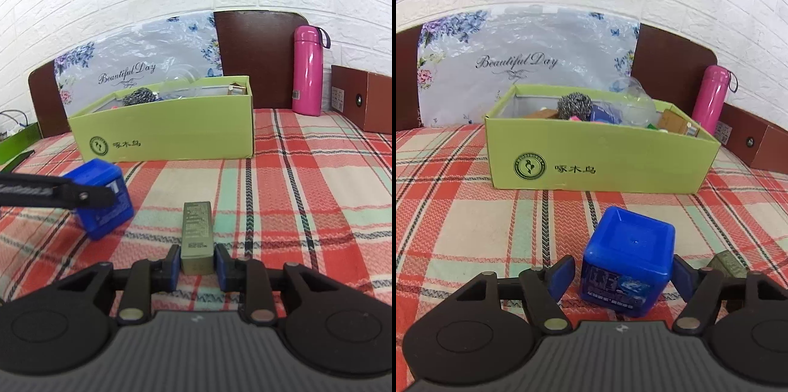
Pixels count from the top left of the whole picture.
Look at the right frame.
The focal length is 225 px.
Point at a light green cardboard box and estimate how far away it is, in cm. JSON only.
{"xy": [601, 153], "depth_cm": 23.7}
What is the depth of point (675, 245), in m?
0.226
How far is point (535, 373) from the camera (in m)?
0.039
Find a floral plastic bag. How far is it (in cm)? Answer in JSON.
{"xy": [524, 63], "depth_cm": 35.0}
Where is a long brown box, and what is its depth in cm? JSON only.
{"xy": [766, 141], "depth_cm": 41.1}
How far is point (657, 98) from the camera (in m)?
0.470
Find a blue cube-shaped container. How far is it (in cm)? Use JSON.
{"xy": [629, 259], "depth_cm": 12.2}
